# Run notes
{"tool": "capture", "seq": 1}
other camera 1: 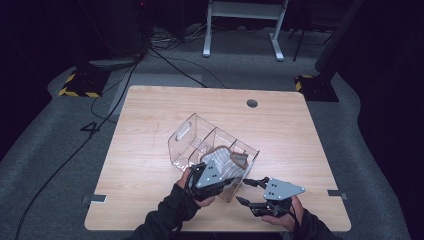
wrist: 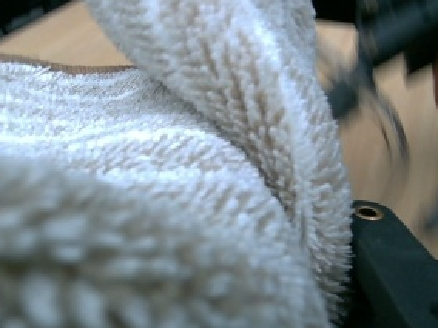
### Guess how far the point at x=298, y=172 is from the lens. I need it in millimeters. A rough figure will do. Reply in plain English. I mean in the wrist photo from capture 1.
Roughly 72 mm from the viewpoint.

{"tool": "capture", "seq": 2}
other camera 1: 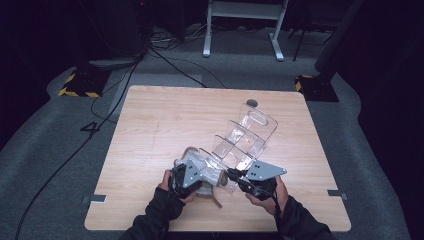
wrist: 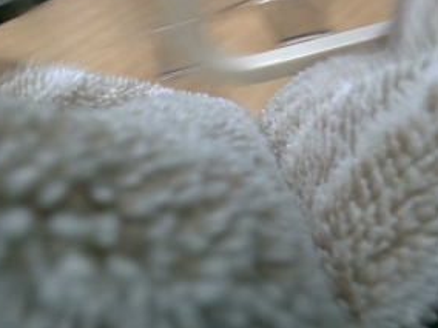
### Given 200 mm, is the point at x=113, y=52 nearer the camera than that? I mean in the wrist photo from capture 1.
Nope.

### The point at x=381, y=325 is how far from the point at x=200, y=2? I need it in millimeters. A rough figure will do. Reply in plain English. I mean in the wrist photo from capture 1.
Approximately 76 mm.

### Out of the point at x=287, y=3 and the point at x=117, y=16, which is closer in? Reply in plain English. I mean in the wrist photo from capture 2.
The closer one is the point at x=287, y=3.

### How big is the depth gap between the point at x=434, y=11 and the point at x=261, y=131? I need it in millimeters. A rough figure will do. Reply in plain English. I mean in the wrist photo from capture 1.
Around 52 mm, I think.

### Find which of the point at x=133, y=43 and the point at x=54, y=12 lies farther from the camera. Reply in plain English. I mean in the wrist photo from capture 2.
The point at x=54, y=12 is the more distant one.

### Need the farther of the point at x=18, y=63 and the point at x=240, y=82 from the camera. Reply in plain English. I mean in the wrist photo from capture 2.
Probably the point at x=18, y=63.

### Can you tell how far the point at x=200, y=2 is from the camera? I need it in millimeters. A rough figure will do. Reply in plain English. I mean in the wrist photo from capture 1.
76 mm.

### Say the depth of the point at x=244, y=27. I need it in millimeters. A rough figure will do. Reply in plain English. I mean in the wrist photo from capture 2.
307 mm from the camera.

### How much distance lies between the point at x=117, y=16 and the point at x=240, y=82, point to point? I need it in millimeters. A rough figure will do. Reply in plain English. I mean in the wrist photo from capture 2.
My estimate is 203 mm.

